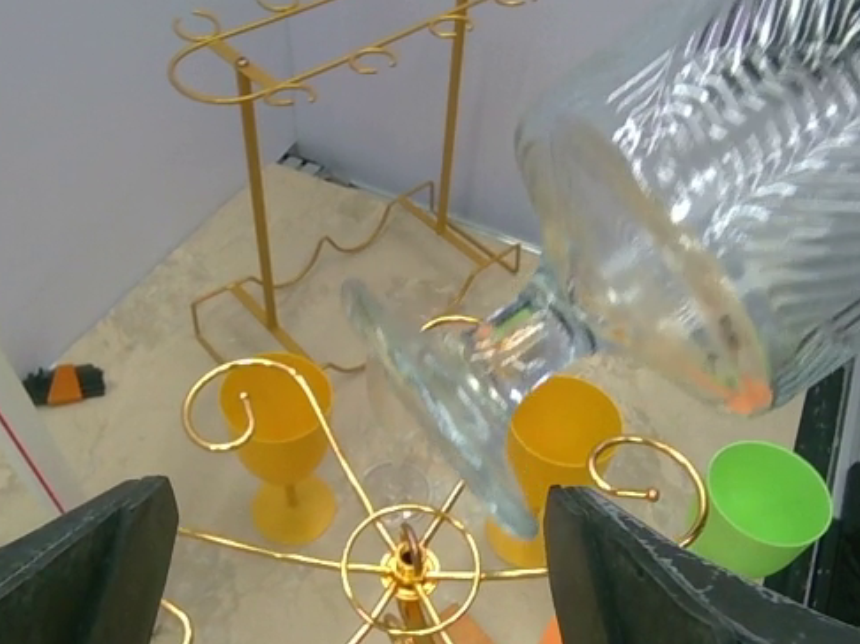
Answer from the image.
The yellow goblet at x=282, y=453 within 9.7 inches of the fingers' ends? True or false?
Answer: False
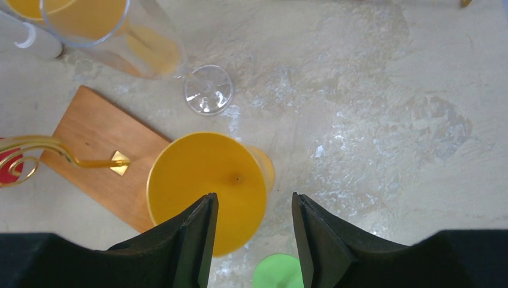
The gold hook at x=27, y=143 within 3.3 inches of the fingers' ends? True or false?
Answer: False
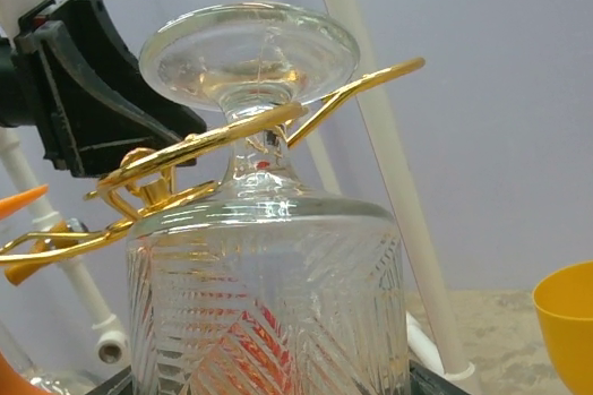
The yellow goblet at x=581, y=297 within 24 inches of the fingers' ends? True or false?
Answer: True
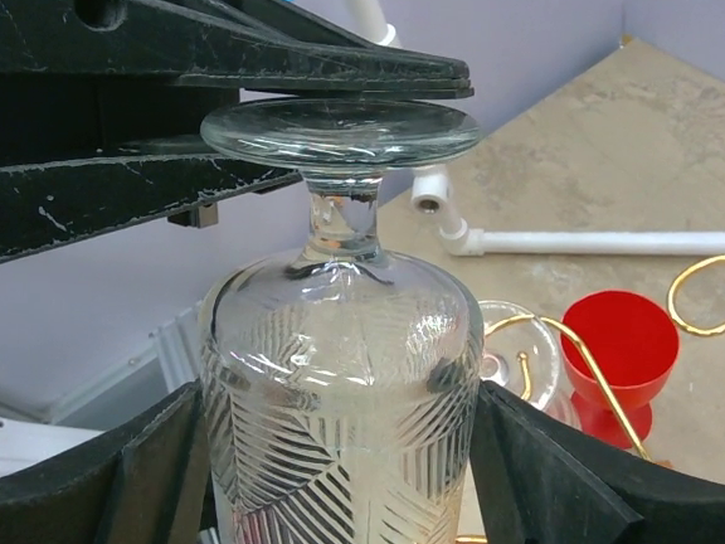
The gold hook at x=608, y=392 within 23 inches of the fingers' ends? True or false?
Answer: True
